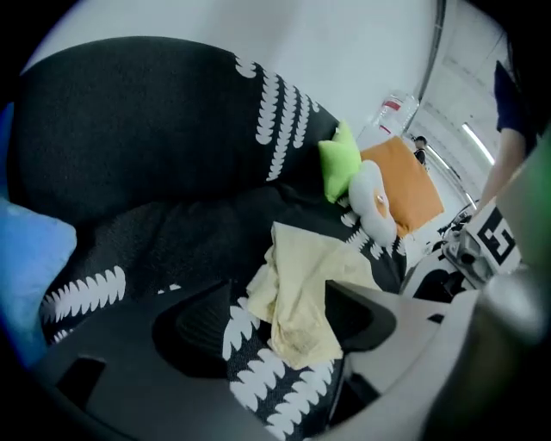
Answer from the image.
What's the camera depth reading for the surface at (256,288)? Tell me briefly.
Along the camera's viewing axis, the surface at (256,288) is 158mm out.
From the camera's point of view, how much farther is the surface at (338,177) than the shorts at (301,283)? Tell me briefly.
Taking the shorts at (301,283) as the reference, the surface at (338,177) is farther away by 288mm.
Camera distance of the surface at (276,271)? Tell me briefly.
Looking through the camera, the surface at (276,271) is about 138mm away.
